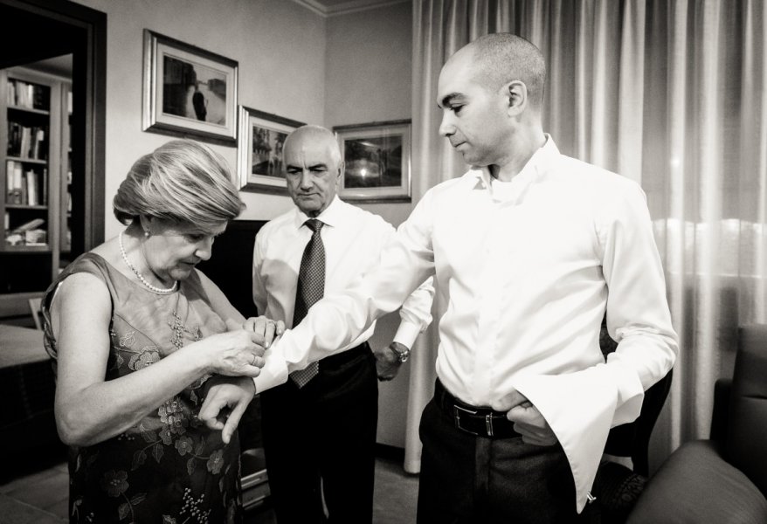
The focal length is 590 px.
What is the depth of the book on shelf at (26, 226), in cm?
562.5
